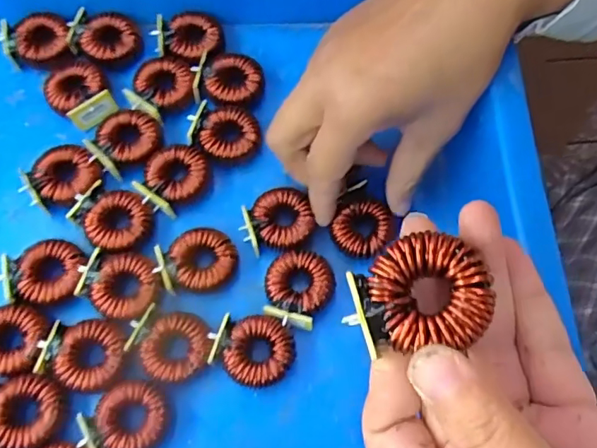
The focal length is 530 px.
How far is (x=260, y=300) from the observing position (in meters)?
0.295

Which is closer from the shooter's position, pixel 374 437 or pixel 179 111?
pixel 374 437

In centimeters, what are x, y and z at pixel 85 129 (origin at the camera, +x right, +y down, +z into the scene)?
(-12.9, -5.7, 33.3)

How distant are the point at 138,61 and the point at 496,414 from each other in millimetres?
310

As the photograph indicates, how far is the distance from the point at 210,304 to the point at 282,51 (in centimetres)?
17.4

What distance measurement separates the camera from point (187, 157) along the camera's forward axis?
1.018 feet

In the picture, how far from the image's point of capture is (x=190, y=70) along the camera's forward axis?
330 millimetres

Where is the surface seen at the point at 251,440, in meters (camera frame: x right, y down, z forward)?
(-0.023, 0.107, 0.259)

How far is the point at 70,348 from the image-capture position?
26.6 cm

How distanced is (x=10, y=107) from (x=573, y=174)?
0.382 m

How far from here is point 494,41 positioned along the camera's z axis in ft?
0.731

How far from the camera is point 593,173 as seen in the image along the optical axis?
38.0cm

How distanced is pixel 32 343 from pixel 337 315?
0.503ft

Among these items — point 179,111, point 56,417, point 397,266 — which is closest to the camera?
point 397,266

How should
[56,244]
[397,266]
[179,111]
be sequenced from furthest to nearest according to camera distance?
[179,111] → [56,244] → [397,266]

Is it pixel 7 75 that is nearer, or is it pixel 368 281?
pixel 368 281

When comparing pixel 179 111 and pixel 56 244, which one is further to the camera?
pixel 179 111

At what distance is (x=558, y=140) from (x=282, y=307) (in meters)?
1.021

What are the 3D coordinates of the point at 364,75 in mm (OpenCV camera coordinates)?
(28, -61, 222)

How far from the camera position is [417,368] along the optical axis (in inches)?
5.53

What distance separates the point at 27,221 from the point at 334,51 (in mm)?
198

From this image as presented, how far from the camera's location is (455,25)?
8.59 inches

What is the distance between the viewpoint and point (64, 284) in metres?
0.281
